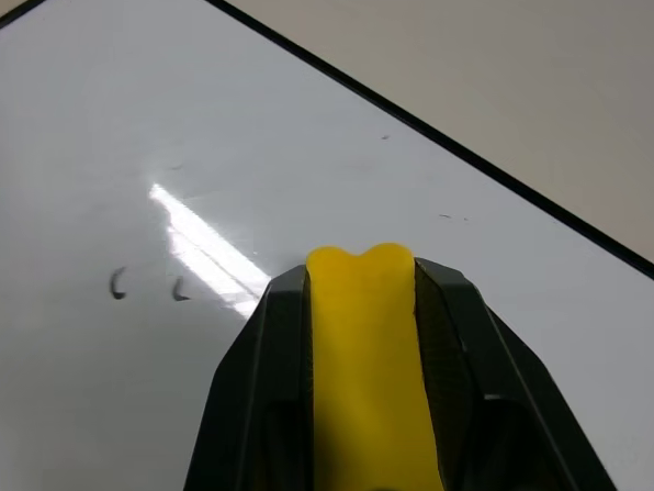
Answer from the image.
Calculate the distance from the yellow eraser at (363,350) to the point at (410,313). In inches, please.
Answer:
About 0.5 inches.
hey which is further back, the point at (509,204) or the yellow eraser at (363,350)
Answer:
The point at (509,204).
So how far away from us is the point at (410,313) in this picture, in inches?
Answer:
About 3.7 inches.
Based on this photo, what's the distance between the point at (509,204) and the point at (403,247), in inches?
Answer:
About 2.3 inches.
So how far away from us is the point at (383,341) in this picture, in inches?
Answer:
About 3.5 inches.
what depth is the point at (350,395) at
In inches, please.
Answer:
About 3.3 inches.
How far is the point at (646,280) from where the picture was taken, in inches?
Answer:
About 5.3 inches.
